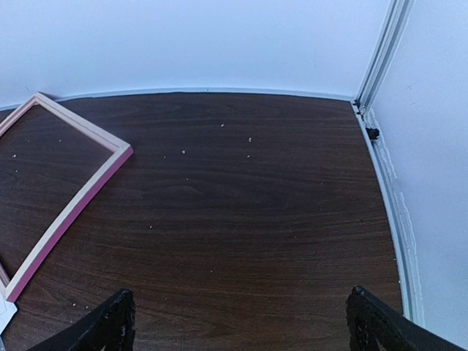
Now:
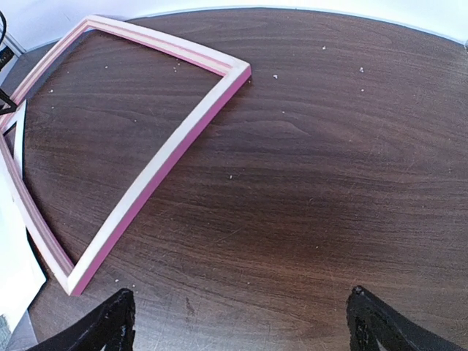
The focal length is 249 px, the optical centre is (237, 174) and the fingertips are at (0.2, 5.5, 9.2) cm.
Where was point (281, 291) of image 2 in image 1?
[189, 303]
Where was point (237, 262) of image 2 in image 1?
[157, 284]
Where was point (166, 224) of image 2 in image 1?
[107, 261]
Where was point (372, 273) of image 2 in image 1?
[256, 287]
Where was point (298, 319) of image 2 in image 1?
[204, 323]
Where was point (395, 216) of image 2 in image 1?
[271, 245]
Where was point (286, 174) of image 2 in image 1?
[188, 223]
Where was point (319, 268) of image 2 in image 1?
[214, 285]
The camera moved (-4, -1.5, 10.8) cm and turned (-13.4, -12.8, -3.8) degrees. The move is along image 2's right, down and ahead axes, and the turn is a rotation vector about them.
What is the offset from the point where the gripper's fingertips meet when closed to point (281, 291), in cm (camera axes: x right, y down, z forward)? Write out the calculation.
In image 1: (189, 303)
Lens distortion: too large to triangulate
Estimated depth ~ 19.6 cm
Right of the camera ~ 3.8 cm
Down from the camera ~ 10.2 cm
Offset = (right, down, depth) - fingertips = (3.8, 10.2, 19.6) - (0.2, 5.5, 9.2) = (3.6, 4.7, 10.4) cm
Between the fingers? no
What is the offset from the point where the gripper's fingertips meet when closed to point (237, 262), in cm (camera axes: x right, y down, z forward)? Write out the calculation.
In image 1: (157, 284)
Lens distortion: too large to triangulate
Estimated depth ~ 21.2 cm
Right of the camera ~ 0.0 cm
Down from the camera ~ 7.8 cm
Offset = (right, down, depth) - fingertips = (0.0, 7.8, 21.2) - (0.2, 5.5, 9.2) = (-0.2, 2.3, 12.0) cm
Between the fingers? no
